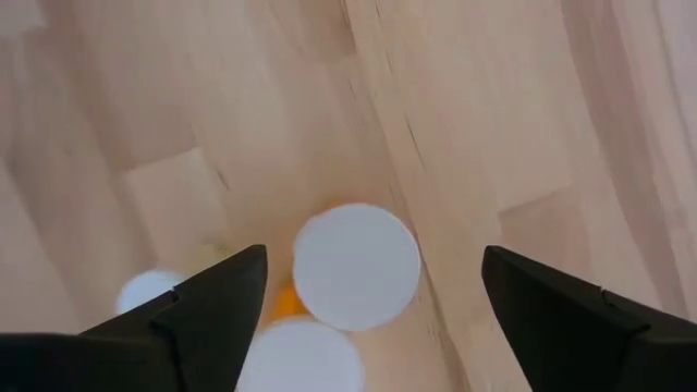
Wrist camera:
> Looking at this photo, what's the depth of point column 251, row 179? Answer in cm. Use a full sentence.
Looking through the camera, point column 251, row 179 is about 18 centimeters away.
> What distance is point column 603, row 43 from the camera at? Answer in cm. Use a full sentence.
Looking through the camera, point column 603, row 43 is about 19 centimeters away.
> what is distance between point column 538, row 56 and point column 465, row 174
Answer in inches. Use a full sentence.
Going straight from point column 538, row 56 to point column 465, row 174 covers 3 inches.
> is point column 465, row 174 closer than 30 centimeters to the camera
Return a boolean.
true
